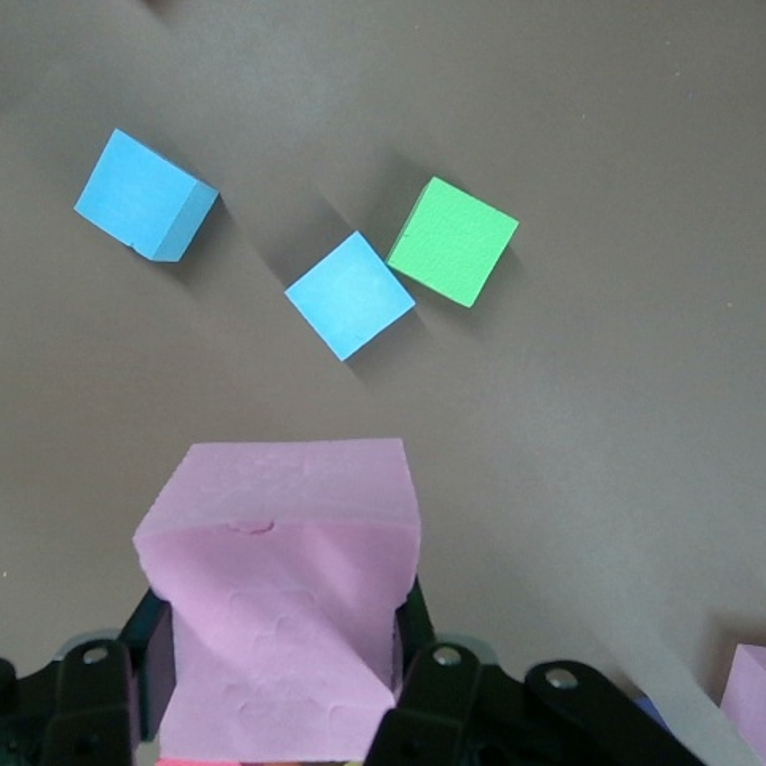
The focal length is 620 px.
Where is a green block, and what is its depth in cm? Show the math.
Pixel: (454, 238)
Edge pixels: (428, 285), (475, 198)
Apparent size = √((475 − 428)² + (285 − 198)²) = 99 px
Real size ≈ 5.9 cm
Depth = focal length × real size / apparent size = 620 × 5.9 / 99 = 36.9 cm
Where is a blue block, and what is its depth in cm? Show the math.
Pixel: (146, 200)
Edge pixels: (95, 170), (193, 232)
Apparent size = √((193 − 95)² + (232 − 170)²) = 116 px
Real size ≈ 7.4 cm
Depth = focal length × real size / apparent size = 620 × 7.4 / 116 = 39.6 cm
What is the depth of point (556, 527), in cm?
48.1
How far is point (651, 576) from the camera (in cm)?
48.5
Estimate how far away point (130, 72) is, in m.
0.43
